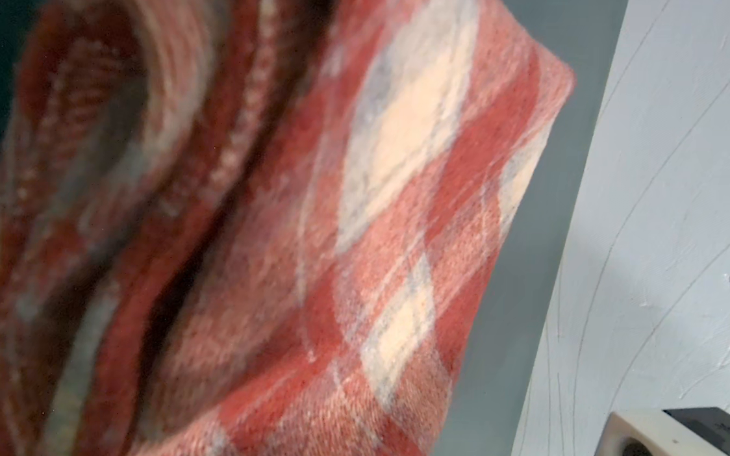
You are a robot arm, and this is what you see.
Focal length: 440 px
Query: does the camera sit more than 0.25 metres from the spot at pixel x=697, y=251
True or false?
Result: true
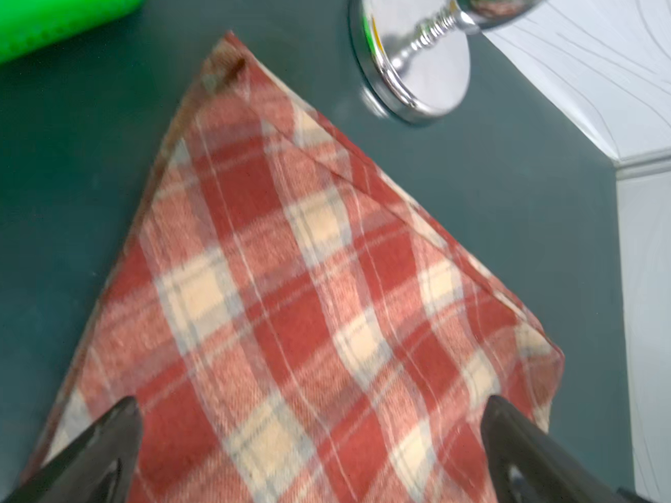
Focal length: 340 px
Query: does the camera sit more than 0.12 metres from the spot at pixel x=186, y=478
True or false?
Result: true
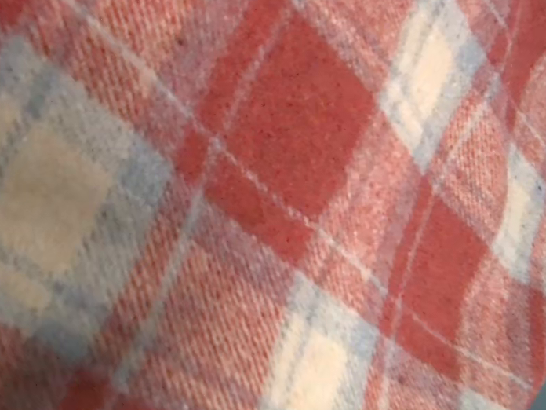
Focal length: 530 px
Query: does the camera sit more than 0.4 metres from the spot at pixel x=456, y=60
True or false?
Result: false
